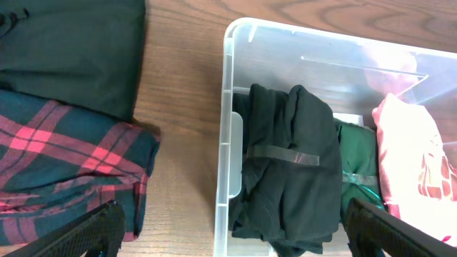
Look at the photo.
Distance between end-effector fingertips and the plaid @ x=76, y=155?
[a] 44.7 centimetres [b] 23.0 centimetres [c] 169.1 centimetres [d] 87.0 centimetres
b
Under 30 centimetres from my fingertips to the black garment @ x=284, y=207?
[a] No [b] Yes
b
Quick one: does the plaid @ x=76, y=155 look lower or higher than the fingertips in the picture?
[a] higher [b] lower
a
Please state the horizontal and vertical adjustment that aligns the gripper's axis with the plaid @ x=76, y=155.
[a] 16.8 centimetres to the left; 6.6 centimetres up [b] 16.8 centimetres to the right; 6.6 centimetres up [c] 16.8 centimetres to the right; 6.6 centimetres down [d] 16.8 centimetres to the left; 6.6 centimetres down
d
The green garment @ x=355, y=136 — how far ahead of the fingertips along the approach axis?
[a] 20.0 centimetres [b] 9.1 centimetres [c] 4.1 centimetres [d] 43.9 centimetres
a
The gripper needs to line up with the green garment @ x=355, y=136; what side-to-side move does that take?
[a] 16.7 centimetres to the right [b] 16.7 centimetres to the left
a
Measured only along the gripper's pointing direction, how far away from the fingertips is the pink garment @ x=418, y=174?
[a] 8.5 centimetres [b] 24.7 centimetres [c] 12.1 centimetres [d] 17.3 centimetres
d
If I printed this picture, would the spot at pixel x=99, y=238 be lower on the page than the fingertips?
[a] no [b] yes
b
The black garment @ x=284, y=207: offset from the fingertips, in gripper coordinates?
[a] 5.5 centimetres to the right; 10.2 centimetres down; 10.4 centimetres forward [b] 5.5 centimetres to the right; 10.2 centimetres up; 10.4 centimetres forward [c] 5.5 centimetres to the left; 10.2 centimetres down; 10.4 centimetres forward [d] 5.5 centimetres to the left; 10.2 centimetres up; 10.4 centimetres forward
a
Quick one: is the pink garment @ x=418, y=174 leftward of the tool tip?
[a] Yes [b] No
b
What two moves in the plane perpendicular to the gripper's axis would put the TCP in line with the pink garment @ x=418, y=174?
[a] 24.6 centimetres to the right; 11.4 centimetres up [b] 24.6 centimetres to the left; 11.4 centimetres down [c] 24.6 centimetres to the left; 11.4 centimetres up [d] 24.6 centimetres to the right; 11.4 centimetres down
d
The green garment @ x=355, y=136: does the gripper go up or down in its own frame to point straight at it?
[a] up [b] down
b
